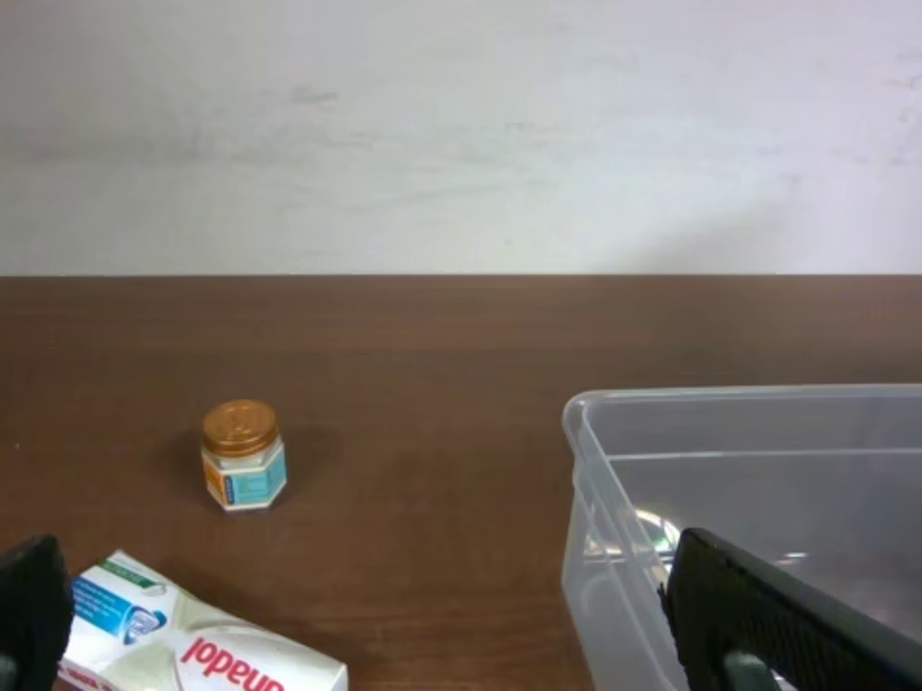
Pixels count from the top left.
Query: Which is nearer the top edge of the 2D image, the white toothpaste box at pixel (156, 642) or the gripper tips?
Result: The gripper tips
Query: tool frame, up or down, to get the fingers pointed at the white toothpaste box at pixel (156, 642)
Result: Down
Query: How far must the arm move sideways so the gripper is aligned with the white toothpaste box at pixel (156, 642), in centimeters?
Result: 8.3 centimeters to the left
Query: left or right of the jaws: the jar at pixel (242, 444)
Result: Left
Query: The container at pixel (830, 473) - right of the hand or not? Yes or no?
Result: Yes
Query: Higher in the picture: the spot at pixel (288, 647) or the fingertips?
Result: The fingertips
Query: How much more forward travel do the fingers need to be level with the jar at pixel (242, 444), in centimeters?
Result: 19.7 centimeters
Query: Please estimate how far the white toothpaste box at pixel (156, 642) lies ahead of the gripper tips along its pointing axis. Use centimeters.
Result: 9.3 centimeters
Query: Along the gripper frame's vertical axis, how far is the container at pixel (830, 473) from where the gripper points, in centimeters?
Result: 10.7 centimeters down
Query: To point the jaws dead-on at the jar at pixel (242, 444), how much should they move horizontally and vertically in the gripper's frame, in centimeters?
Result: 6.8 centimeters to the left / 11.5 centimeters down
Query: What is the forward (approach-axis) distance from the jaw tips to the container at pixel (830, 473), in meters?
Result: 0.162 meters
